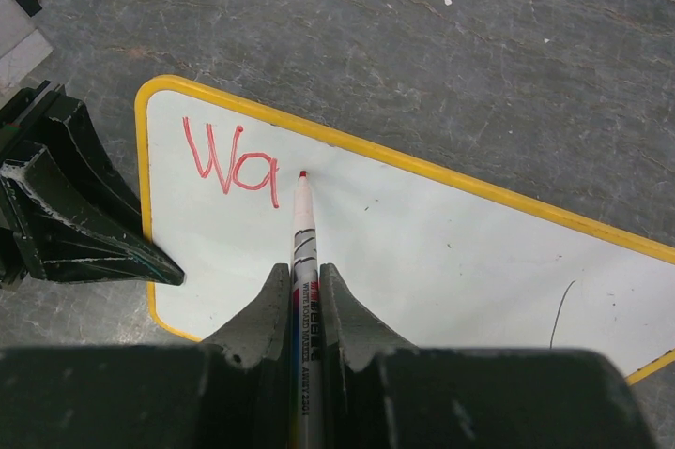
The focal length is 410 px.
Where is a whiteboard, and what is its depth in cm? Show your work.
Pixel: (458, 265)
Edge pixels: (141, 193), (646, 365)
Size in the image = √((646 − 141)² + (365 − 193)²) = 533 px
Actual size ≈ 29.4 cm
Depth = focal length × actual size ÷ size in the image = 410 × 29.4 ÷ 533 = 22.6 cm
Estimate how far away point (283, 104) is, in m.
0.362
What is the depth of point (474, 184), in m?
0.177
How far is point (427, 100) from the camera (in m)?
0.365
